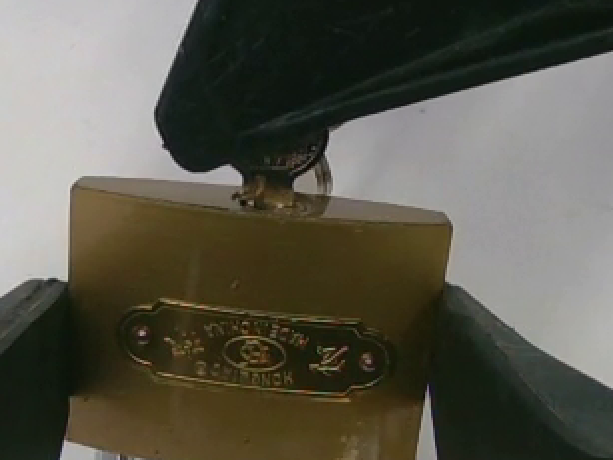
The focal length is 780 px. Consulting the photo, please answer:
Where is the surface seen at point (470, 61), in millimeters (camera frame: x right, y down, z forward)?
(24, -25, 115)

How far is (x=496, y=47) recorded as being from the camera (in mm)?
114

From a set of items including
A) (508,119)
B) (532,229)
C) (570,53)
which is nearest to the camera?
(570,53)

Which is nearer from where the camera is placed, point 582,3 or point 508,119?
point 582,3

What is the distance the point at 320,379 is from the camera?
139 millimetres

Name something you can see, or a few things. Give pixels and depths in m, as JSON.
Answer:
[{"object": "key", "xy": [286, 173], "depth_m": 0.138}, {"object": "padlock", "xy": [258, 353], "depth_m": 0.137}]

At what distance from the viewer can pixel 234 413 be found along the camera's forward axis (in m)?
0.141

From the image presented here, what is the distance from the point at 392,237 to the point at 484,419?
3.8 cm

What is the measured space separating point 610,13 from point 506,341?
4.7 cm

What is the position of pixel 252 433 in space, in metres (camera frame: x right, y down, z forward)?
(-0.010, 0.037, 0.143)

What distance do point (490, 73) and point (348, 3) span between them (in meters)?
0.023

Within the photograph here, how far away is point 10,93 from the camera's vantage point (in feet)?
0.930

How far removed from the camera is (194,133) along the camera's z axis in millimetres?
126

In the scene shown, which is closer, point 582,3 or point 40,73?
point 582,3

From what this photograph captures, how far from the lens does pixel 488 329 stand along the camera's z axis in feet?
0.382

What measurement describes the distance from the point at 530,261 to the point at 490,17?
0.168 meters

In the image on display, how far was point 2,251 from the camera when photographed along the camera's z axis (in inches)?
10.06

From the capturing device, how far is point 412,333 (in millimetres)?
139
